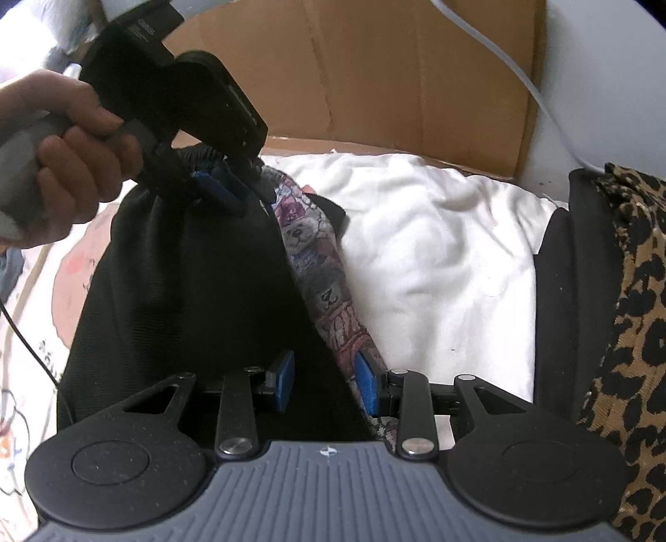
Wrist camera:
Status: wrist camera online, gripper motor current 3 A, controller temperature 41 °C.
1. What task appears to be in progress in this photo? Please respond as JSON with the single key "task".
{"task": "handling or sorting clothes with hand-held grippers"}
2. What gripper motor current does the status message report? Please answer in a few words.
3 A
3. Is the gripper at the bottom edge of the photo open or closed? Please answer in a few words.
It is open.
4. Between pixel (x=299, y=122) and the patterned garment @ (x=320, y=275), which is further from where the shot was taken?
pixel (x=299, y=122)
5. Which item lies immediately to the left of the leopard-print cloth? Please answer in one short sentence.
A piece of black fabric lies immediately to the left of the leopard-print cloth.
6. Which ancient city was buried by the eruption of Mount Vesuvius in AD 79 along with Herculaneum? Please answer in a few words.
Pompeii
7. distance from camera to pixel (x=240, y=419)?
6.4 centimeters
8. At what distance from the camera does pixel (x=326, y=416) appear?
14.0 centimeters
